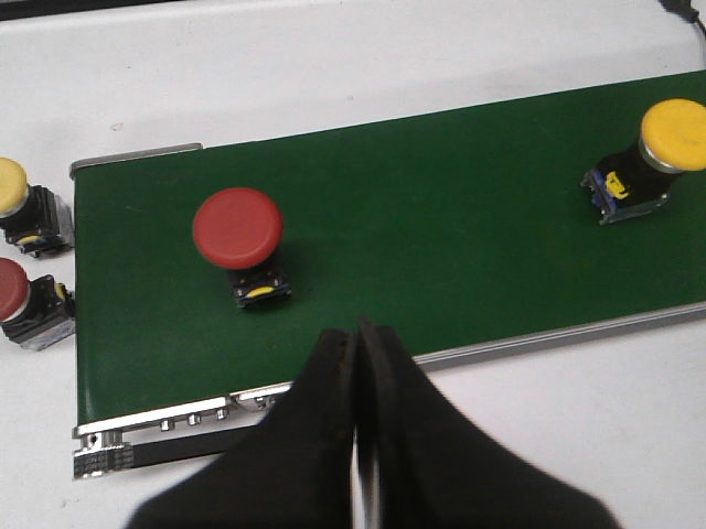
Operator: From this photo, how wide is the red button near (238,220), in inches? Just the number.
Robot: 1.6
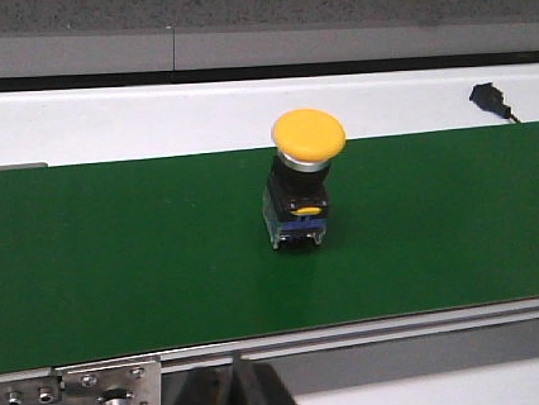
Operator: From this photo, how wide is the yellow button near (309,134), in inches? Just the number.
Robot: 1.4
